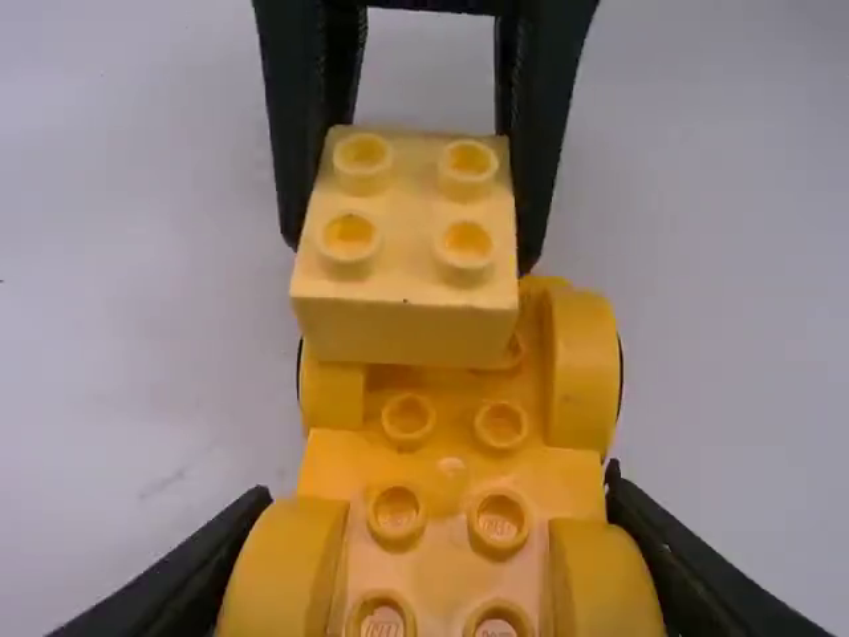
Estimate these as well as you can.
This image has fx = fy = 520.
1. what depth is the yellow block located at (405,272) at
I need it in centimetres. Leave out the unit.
7.3
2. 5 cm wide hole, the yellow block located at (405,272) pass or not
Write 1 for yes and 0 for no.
1
